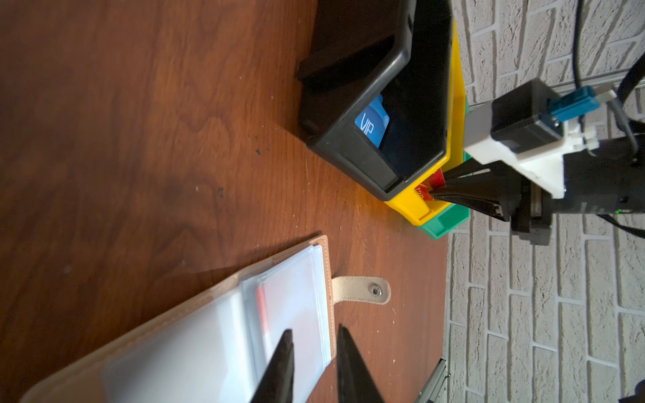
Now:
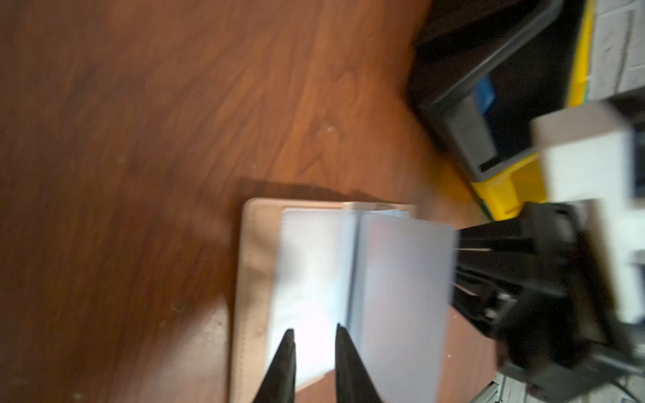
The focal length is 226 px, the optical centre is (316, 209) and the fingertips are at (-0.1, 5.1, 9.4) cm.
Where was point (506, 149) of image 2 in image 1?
[405, 169]
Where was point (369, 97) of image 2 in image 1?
[250, 139]
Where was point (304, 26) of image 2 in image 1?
[132, 77]
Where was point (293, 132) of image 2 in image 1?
[134, 207]
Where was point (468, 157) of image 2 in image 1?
[370, 182]
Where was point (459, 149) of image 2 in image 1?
[360, 177]
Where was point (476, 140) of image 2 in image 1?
[375, 166]
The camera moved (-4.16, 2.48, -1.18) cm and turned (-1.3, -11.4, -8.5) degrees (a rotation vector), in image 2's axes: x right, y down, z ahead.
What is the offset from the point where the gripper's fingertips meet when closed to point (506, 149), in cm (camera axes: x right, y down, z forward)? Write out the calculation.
Same point in image 1: (405, 169)
Lens distortion: small
Corrected for the turn = (405, 169) rotated by (1.3, 11.4, 8.5) degrees = (469, 178)
Shift in x = 469 - 506 = -37 px
Pixels from centre = 469 - 316 = 153 px
Depth = (focal length * move right - pixels from centre * move ahead) / shift = (226 * (-4.16) - 153 * (-1.18)) / (-37) = (-940.16 - (-180.54)) / (-37) = -759.62 / (-37) = 20.5 cm
Right of the camera ~ 17.3 cm
Down from the camera ~ -5.1 cm
Offset = (right, down, depth) - fingertips = (17.3, -5.1, 20.5) - (-0.1, 5.1, 9.4) = (17.4, -10.2, 11.1) cm
Between the fingers? no
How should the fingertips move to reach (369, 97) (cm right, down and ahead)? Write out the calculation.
Same point in image 1: (250, 139)
Lens distortion: small
Corrected for the turn = (250, 139) rotated by (1.3, 11.4, 8.5) degrees = (307, 130)
Shift in x = 307 - 369 = -62 px
Pixels from centre = 307 - 316 = -9 px
Depth = (focal length * move right - pixels from centre * move ahead) / shift = (226 * (-4.16) - (-9) * (-1.18)) / (-62) = (-940.16 - 10.62) / (-62) = -950.78 / (-62) = 15.3 cm
Right of the camera ~ 3.6 cm
Down from the camera ~ -7.1 cm
Offset = (right, down, depth) - fingertips = (3.6, -7.1, 15.3) - (-0.1, 5.1, 9.4) = (3.7, -12.2, 5.9) cm
Between the fingers? no
